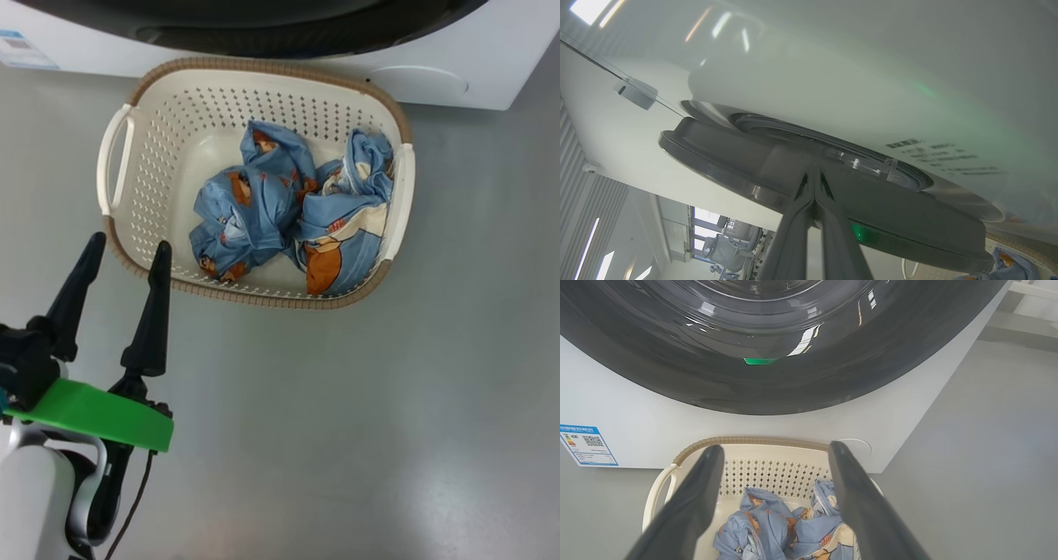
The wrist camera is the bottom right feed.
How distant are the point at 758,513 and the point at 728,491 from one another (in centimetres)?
10.2

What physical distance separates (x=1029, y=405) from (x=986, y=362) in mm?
241

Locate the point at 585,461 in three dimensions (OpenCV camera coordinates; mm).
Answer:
(-382, 73, 419)

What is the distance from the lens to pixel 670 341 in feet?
0.861

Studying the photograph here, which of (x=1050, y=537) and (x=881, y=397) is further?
(x=1050, y=537)

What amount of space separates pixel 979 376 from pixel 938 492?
618 mm

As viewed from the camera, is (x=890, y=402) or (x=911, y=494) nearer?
(x=890, y=402)

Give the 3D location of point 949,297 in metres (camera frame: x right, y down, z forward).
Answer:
(0.132, -0.115, 0.255)

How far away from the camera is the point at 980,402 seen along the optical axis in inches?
34.28

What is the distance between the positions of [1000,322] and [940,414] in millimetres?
835

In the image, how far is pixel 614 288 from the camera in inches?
8.80

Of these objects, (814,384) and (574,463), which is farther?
(574,463)

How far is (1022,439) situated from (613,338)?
3.150 ft

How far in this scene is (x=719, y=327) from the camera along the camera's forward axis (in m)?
0.279

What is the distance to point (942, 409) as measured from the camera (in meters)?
0.804

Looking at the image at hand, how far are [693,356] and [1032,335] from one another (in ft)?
5.077

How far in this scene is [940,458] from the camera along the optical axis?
2.163 feet

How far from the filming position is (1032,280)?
1213 millimetres

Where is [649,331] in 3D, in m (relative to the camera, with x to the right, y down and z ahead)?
(-0.163, -0.090, 0.251)

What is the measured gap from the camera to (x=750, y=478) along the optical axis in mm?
464

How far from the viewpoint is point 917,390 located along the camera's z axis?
1.307ft

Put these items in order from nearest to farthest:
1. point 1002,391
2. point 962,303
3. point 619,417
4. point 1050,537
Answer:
point 962,303 → point 619,417 → point 1050,537 → point 1002,391

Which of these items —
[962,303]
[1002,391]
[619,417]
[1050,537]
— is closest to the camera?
[962,303]
